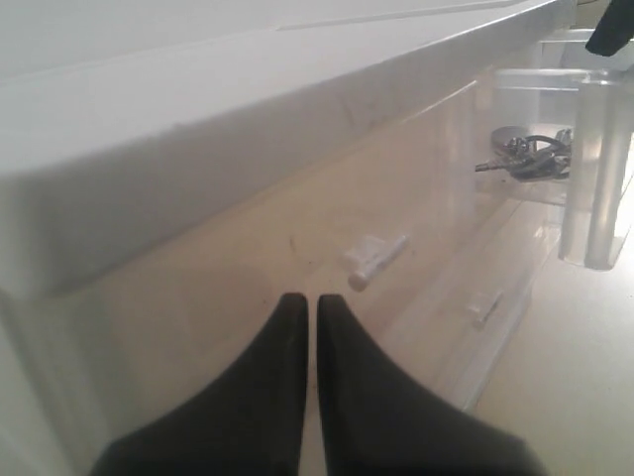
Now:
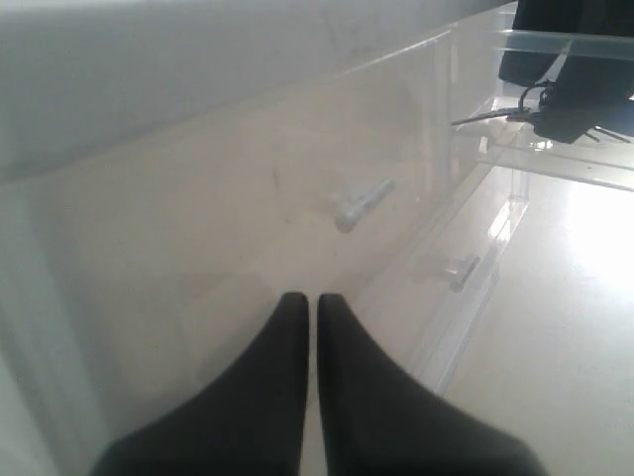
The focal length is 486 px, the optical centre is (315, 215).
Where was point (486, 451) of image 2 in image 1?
on the gripper
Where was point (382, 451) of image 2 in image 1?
on the gripper
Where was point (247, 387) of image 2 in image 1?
on the gripper
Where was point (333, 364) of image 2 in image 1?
on the gripper
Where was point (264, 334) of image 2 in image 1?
on the gripper
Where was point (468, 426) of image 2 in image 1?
on the gripper
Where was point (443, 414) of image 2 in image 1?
on the gripper
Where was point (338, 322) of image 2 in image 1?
on the gripper
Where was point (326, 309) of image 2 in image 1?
on the gripper
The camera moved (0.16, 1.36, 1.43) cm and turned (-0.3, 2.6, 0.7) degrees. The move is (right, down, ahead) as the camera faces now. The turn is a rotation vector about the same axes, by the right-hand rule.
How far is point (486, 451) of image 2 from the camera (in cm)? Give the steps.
Match in image 1: it moves with the camera, so can't triangulate
Depth by eye ≈ 5.3 cm
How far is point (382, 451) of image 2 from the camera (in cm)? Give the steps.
Match in image 1: it moves with the camera, so can't triangulate
Depth by eye ≈ 5.3 cm
